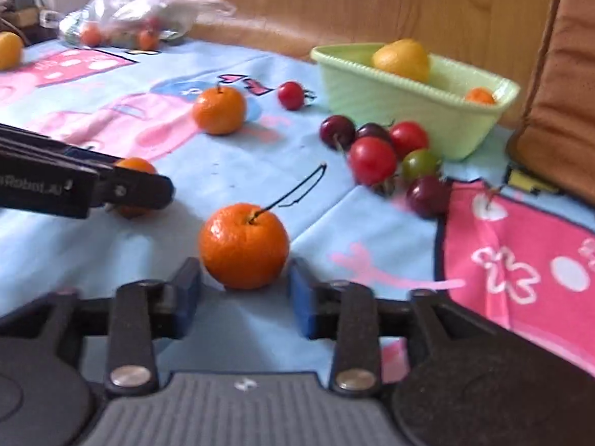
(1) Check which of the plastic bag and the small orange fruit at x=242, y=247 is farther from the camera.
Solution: plastic bag
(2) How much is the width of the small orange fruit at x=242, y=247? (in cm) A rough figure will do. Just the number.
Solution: 4
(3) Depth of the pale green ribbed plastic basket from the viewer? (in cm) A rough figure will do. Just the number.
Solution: 29
